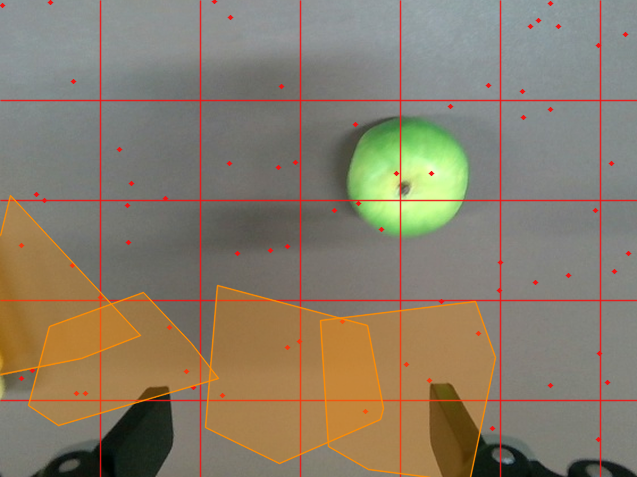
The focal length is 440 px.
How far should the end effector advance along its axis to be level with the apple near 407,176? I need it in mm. 114
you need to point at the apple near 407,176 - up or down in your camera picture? up
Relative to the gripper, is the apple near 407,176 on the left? no
